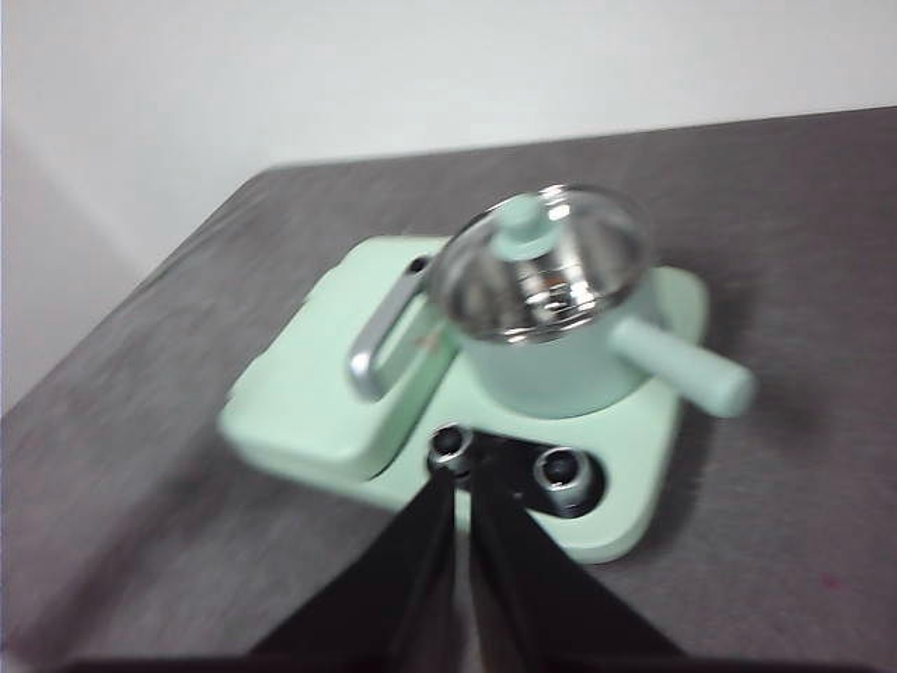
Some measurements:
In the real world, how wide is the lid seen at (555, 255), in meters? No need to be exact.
approximately 0.09 m
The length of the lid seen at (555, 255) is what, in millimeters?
approximately 150 mm
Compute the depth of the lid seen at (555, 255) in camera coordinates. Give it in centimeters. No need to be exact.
approximately 43 cm
